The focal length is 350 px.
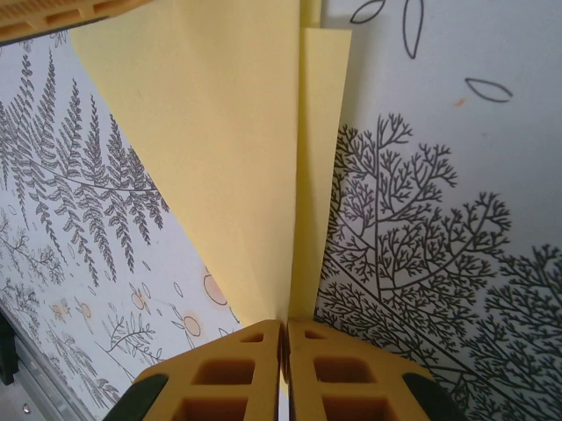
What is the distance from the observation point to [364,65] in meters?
0.067

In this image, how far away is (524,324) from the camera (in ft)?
0.205

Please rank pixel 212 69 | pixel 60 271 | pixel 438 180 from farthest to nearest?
pixel 60 271
pixel 212 69
pixel 438 180

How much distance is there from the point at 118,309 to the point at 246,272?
3.63 inches

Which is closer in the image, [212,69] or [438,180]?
[438,180]

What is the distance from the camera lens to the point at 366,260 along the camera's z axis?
7.8 cm

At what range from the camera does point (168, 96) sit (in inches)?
3.89

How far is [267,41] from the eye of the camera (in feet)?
0.240

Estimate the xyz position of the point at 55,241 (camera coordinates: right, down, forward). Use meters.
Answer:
(-0.119, 0.017, 0.180)

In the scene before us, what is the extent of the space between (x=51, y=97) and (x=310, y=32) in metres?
0.126

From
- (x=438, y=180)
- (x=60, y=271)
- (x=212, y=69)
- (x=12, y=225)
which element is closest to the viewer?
(x=438, y=180)

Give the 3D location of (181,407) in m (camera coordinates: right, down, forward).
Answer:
(-0.017, 0.033, 0.057)

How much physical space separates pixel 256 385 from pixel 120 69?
10.1 cm

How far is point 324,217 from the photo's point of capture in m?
0.080

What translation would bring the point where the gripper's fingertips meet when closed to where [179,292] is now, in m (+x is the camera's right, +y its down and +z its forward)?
(-0.038, -0.004, 0.031)

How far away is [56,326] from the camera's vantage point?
215 millimetres

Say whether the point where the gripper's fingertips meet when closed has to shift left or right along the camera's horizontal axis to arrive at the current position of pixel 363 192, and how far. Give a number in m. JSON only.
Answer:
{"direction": "right", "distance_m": 0.017}

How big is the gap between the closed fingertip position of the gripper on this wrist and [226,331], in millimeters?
30

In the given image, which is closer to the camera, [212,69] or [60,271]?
[212,69]

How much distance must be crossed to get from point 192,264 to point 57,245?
0.108m

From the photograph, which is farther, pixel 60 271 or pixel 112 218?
pixel 60 271

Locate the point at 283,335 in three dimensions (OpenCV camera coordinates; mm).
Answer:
(0, 31, 86)

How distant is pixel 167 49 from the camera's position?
94 millimetres

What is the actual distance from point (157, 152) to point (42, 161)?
0.306ft

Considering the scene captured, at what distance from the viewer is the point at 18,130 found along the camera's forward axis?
0.170 m

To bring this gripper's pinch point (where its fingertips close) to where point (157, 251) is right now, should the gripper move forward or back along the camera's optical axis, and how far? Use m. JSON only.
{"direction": "forward", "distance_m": 0.033}
